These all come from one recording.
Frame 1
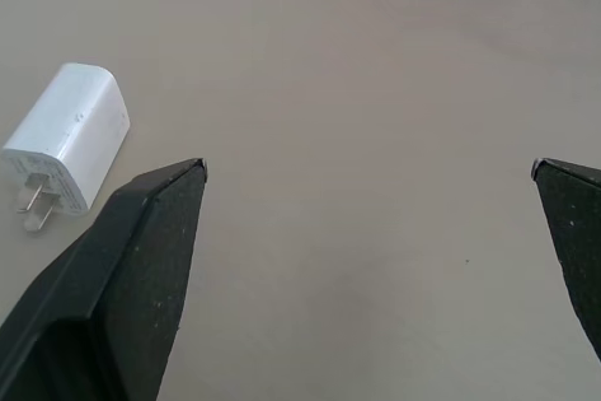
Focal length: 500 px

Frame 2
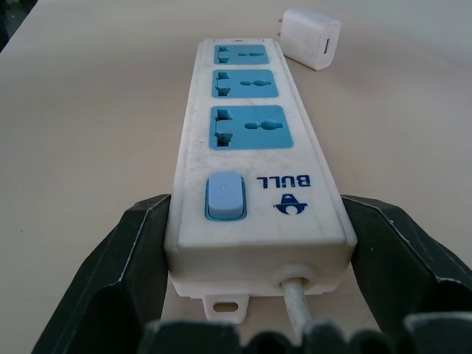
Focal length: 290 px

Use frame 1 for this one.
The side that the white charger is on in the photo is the left.
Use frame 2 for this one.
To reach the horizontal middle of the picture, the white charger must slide left.
